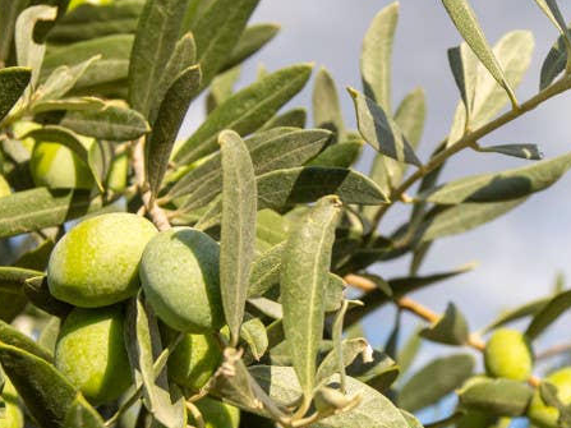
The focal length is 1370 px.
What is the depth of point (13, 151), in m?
0.33
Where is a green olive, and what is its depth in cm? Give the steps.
Location: (98, 259)
Opposite edges: (54, 298), (148, 220)
Apparent span = sqrt((148 - 54)^2 + (298 - 220)^2) = 122 px
True span ≈ 2.3 cm
Distance = focal length * true span / apparent span = 1370 * 2.3 / 122 = 25.8 cm
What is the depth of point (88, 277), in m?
0.26
